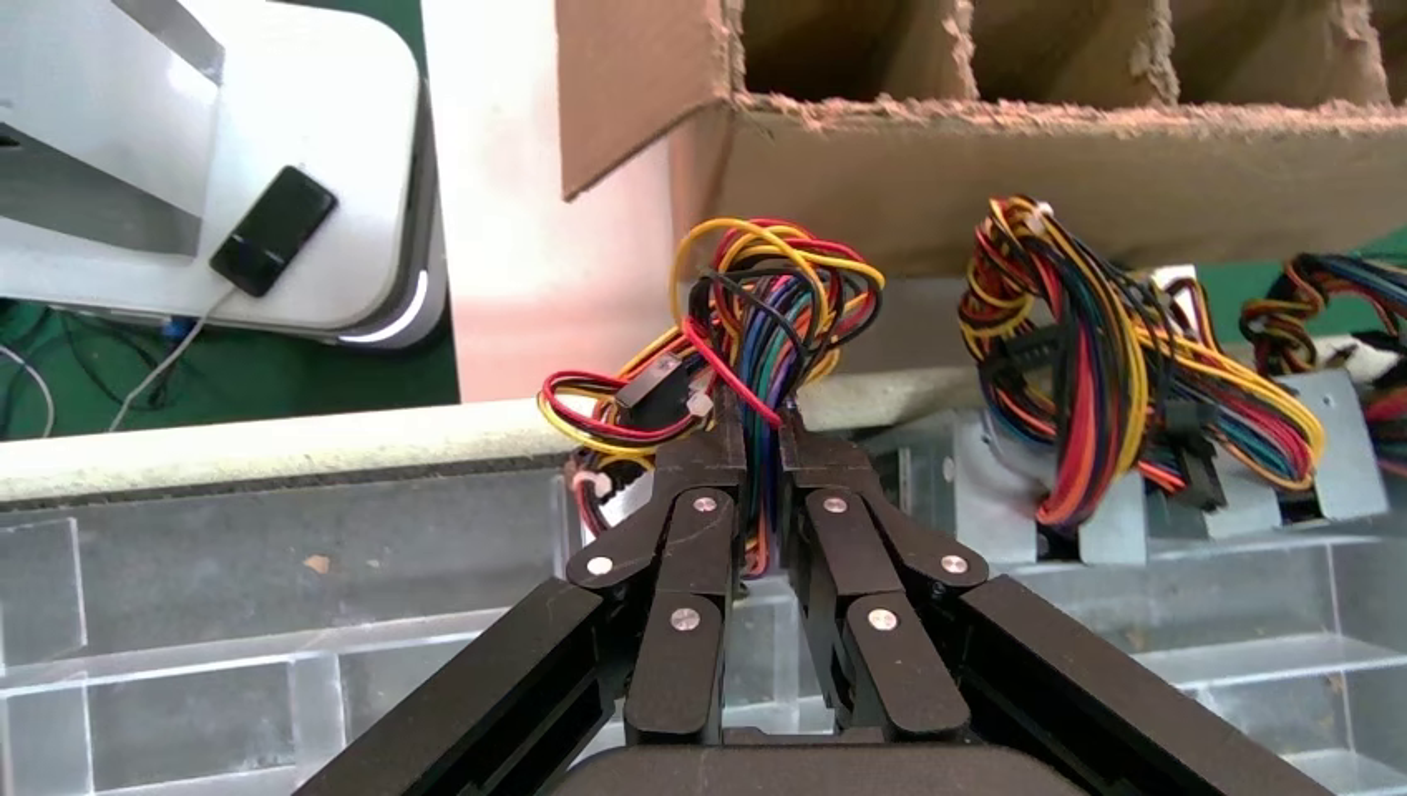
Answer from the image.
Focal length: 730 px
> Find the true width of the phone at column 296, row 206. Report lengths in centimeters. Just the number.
7.9
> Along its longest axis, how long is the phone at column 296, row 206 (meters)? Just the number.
0.163
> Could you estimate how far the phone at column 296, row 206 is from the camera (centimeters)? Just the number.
91.7
